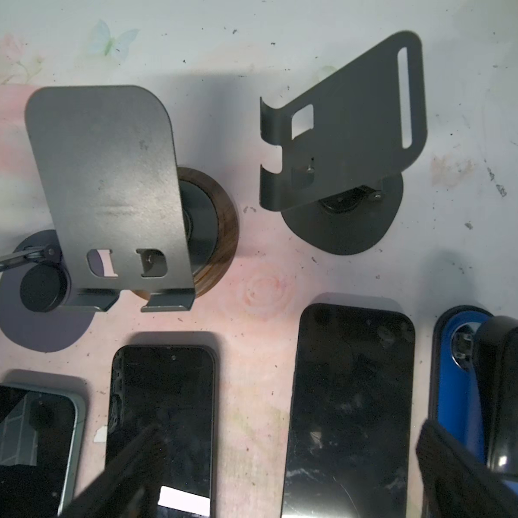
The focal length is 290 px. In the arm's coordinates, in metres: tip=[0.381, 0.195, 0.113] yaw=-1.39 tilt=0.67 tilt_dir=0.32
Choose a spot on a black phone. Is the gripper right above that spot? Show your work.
Black phone: pixel (348, 448)
Spot straight below the gripper: (301, 386)
Error right in the picture ≈ 0.028 m
Error up in the picture ≈ -0.032 m
Picture right, in the arm's axes = (cos(yaw), sin(yaw)) = (cos(-1.39), sin(-1.39)) = (0.180, -0.984)
Picture up, in the arm's axes = (-sin(yaw), cos(yaw)) = (0.984, 0.180)
Move = error right · picture right + error up · picture up = 0.028 · (0.180, -0.984) + (-0.032) · (0.984, 0.180) = (-0.026, -0.033) m
Target = tip + move = (0.381, 0.195) + (-0.026, -0.033) = (0.355, 0.162) m
Length of the move = √((-0.026)² + (-0.033)²) = 0.042 m
Lined up (within 0.02 m)? 0.042 ≥ 0.02, so no
